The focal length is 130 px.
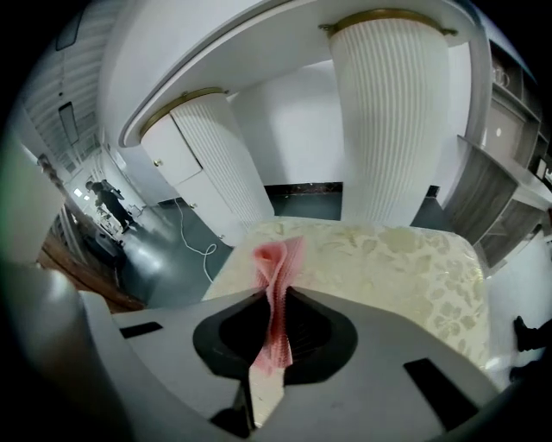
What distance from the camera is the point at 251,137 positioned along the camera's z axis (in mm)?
720

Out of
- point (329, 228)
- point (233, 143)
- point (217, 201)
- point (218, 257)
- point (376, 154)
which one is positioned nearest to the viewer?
point (329, 228)

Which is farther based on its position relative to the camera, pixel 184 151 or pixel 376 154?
pixel 184 151

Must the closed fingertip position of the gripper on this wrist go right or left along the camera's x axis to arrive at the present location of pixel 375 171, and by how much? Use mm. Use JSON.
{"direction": "right", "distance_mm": 243}

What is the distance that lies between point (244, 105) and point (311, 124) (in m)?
0.393

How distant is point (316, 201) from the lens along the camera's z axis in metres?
0.843

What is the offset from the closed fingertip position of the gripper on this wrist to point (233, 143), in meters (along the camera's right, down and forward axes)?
(-0.167, -0.355, 0.338)

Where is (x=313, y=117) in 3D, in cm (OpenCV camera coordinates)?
(17.8, -52.4, 54.0)

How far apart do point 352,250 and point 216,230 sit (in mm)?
667

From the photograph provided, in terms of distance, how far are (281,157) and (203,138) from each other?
51.3 cm

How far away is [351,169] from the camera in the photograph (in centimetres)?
32.4

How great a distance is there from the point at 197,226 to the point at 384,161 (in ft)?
4.238

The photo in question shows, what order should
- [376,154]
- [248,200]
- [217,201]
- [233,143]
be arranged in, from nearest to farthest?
[376,154] < [233,143] < [217,201] < [248,200]

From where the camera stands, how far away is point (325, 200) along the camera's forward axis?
0.824m

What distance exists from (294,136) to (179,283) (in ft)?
3.887

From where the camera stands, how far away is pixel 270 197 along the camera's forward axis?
102.1cm

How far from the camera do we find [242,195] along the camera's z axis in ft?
1.817

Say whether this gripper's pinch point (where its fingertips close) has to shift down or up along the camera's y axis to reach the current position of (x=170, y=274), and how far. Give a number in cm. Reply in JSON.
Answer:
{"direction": "down", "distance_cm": 35.4}

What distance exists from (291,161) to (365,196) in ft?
1.840

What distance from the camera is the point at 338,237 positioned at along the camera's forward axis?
13.9 cm

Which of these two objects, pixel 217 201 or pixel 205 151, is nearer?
pixel 205 151

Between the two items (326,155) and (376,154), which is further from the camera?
(326,155)

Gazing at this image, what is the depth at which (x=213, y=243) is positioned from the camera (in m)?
0.852

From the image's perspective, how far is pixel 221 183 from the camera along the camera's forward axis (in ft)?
1.535

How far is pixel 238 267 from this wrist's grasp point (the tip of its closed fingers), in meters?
0.066

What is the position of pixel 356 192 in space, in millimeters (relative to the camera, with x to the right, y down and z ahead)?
(237, -87, 353)

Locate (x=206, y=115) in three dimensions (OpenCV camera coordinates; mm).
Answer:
(-232, -346, 320)
